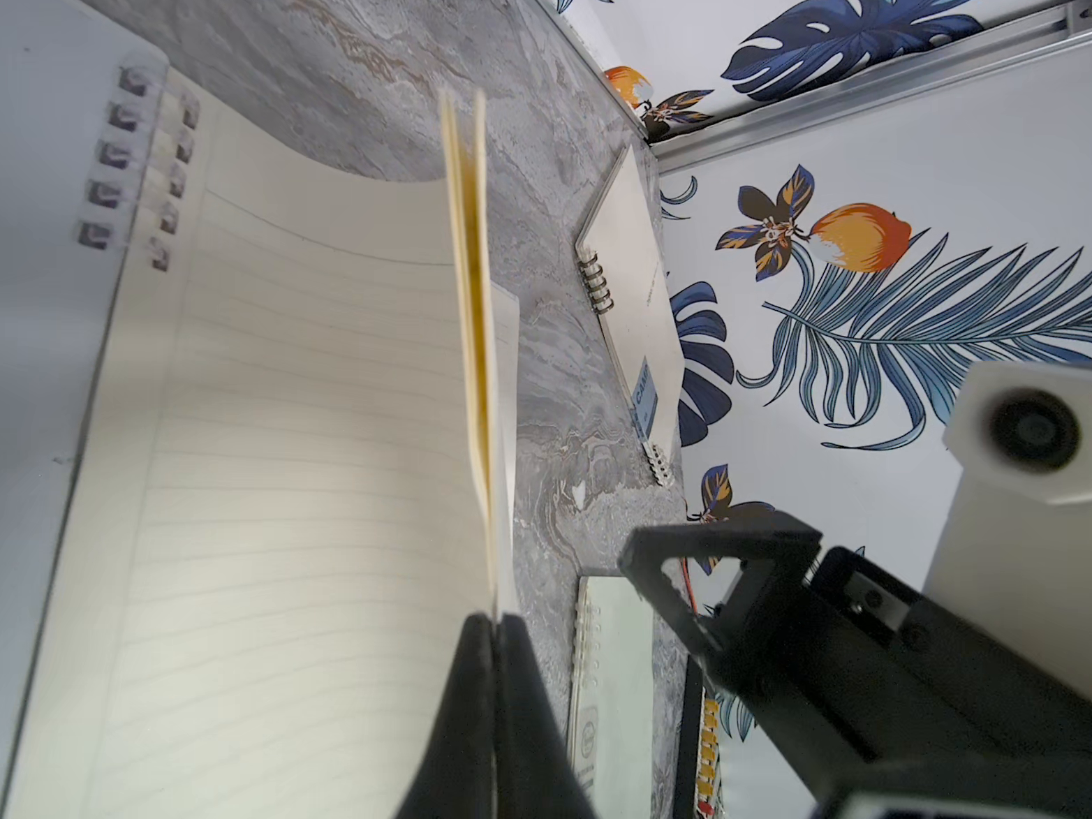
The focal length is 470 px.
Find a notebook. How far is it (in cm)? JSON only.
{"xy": [622, 270], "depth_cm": 40.4}
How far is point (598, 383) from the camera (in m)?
0.368
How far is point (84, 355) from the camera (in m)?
0.107
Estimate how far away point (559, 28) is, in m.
0.352
